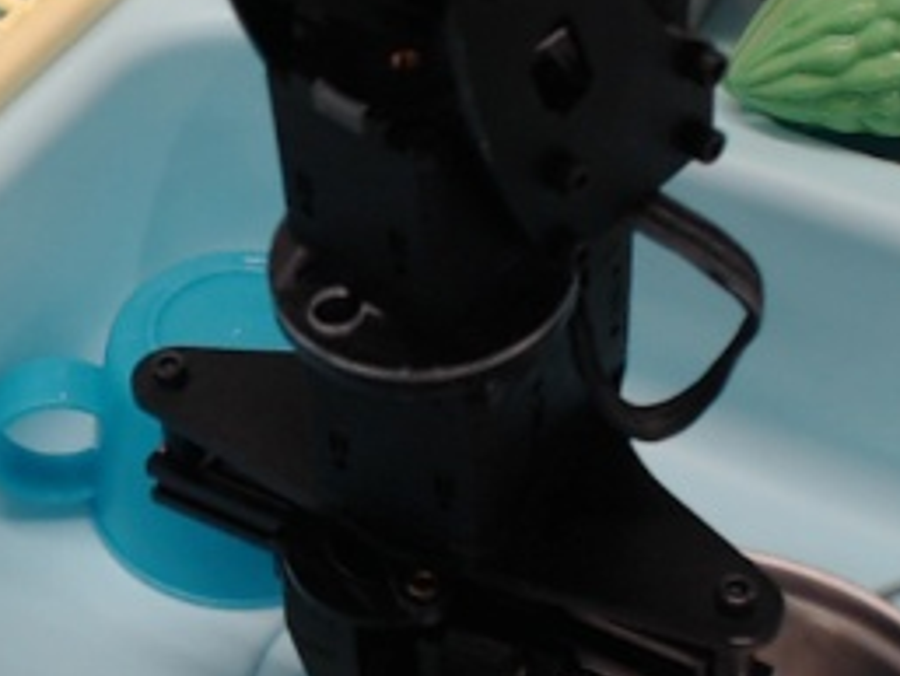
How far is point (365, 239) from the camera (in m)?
0.26
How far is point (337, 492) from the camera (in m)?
0.30
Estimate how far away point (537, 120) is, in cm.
23.4
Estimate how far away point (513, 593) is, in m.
0.31
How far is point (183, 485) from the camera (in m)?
0.34
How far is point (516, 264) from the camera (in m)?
0.26
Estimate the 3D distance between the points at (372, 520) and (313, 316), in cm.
4.5
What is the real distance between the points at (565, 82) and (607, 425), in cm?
7.5
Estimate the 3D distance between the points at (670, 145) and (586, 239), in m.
0.02
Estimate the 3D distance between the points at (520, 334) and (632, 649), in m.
0.07
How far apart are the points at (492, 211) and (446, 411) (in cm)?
3.3
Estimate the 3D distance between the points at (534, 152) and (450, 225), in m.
0.01
